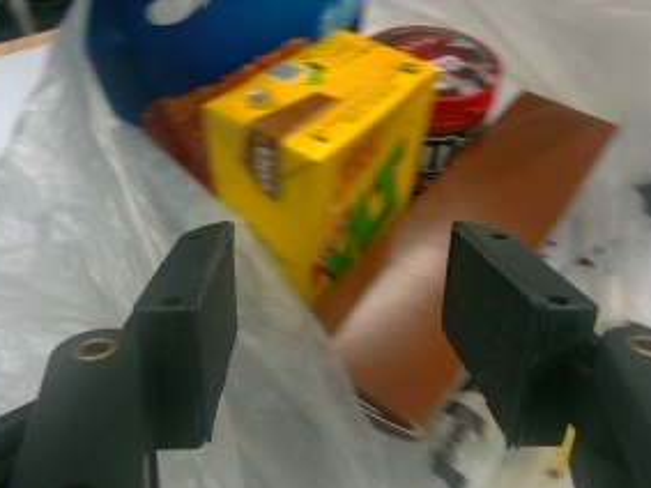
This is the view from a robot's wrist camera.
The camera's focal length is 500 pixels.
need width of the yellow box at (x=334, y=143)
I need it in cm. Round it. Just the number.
7
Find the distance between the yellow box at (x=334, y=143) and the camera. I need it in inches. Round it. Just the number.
5
